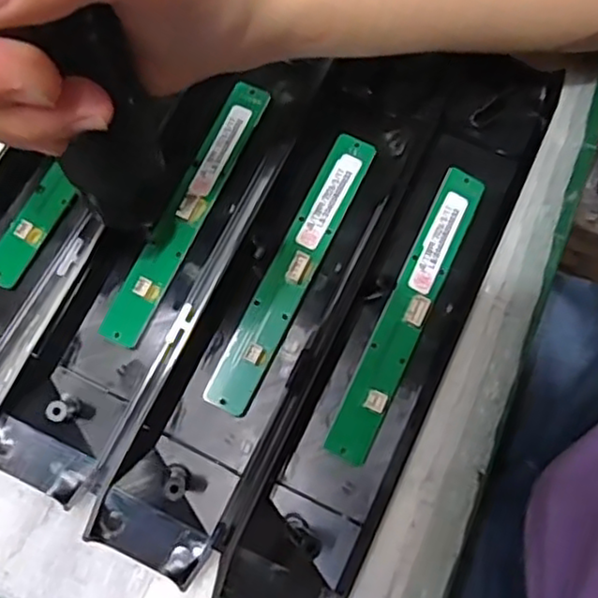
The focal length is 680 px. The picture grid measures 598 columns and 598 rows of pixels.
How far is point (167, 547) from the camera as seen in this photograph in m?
0.284

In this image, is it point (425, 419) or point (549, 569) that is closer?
point (425, 419)

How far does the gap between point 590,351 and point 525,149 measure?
0.677 feet

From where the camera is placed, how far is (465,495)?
295mm

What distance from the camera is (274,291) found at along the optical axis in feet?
0.990

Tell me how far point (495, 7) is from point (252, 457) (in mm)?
203

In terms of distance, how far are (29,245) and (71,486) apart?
4.34 inches

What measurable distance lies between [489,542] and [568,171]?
0.258 meters

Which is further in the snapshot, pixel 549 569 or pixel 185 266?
pixel 549 569

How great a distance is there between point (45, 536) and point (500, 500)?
307 millimetres

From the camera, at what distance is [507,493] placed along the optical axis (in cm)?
47.6

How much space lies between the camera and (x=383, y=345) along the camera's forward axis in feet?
0.961

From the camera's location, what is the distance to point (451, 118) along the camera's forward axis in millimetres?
327

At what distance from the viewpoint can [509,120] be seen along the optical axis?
0.327 metres

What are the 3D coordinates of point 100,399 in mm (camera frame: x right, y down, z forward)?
(-88, 44, 300)

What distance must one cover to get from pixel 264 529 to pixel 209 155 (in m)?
0.170

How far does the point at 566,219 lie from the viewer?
32.2 cm

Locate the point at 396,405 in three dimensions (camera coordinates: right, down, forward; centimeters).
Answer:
(4.2, 4.6, 29.8)

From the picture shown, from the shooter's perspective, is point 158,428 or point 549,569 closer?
point 158,428

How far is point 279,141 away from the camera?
32.1 centimetres

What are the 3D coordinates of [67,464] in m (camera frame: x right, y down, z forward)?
(-0.099, 0.071, 0.292)
